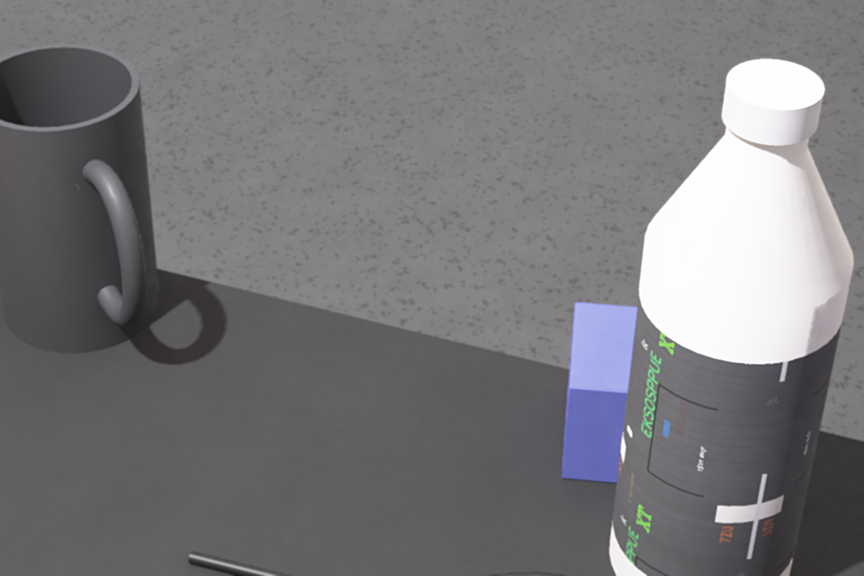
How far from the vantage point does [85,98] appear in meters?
0.768

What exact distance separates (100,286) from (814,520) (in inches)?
12.26

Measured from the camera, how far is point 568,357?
1.902 metres

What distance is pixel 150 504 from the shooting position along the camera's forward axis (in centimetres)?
69.9

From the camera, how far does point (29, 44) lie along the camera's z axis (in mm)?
2406

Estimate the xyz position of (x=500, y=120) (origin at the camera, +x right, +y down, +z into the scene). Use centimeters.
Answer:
(8.9, -21.6, 227.8)

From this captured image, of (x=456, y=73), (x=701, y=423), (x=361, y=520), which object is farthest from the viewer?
(x=456, y=73)

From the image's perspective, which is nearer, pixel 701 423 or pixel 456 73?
pixel 701 423

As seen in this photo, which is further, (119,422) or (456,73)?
(456,73)

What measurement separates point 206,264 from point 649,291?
1.467 meters

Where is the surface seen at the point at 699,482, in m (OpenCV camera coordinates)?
(0.093, 0.068, 0.614)

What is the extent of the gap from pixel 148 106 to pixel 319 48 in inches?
10.48

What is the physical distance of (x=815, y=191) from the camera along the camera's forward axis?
1.858 feet

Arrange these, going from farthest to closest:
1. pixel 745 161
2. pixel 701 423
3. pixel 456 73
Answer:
pixel 456 73 → pixel 701 423 → pixel 745 161

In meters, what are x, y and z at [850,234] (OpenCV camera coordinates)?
(0.496, -0.063, 2.093)

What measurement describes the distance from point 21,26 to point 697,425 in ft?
6.565

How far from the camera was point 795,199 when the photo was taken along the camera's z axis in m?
0.560

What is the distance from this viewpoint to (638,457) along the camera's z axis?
2.066ft

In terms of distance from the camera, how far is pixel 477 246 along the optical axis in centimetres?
205.9

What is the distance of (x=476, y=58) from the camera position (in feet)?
7.880

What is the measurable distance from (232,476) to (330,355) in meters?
0.085

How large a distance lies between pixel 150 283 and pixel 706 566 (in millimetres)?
284

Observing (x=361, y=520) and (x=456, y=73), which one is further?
(x=456, y=73)
